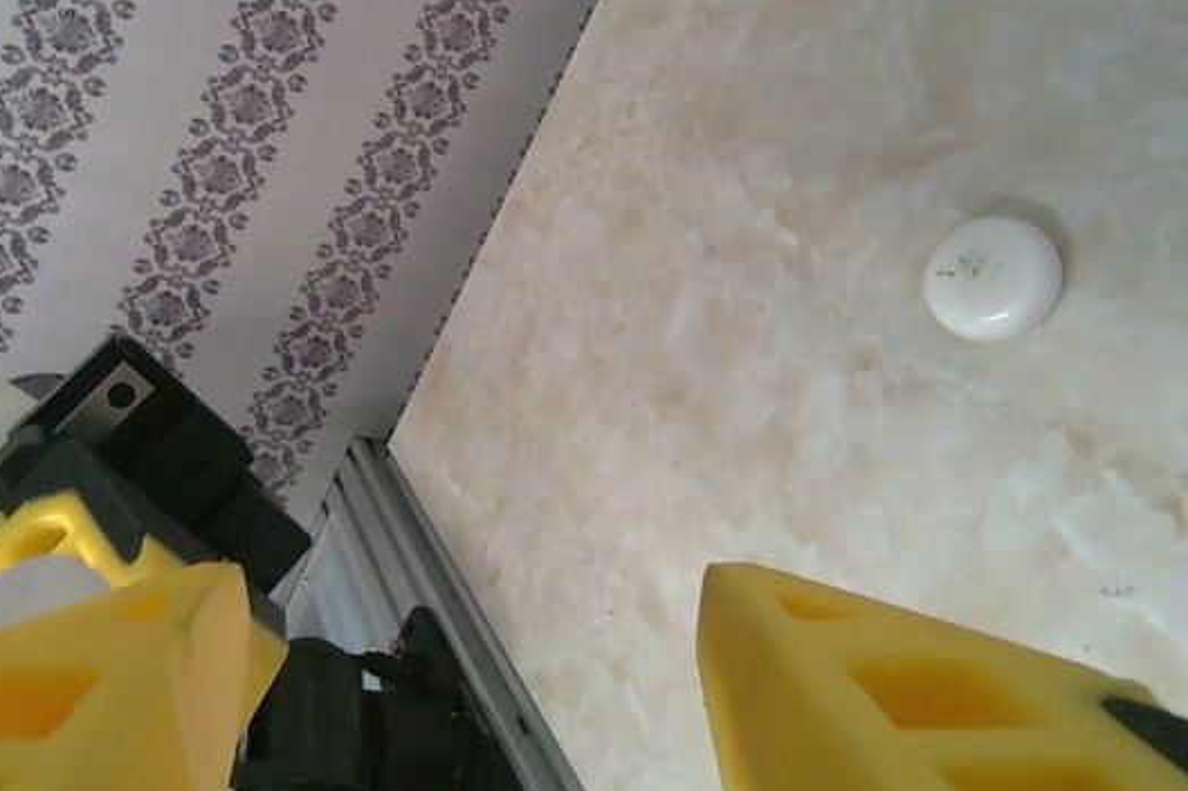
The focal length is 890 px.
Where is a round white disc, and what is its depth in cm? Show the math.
Position in the image: (991, 279)
Edges: (993, 216), (993, 340)
Size in pixels = 340 - 216 = 124 px
Actual size: about 4.8 cm
Depth = focal length * actual size / size in pixels = 890 * 4.8 / 124 = 34.5 cm
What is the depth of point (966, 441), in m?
0.343
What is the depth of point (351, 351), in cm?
79.0
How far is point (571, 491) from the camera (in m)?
0.535
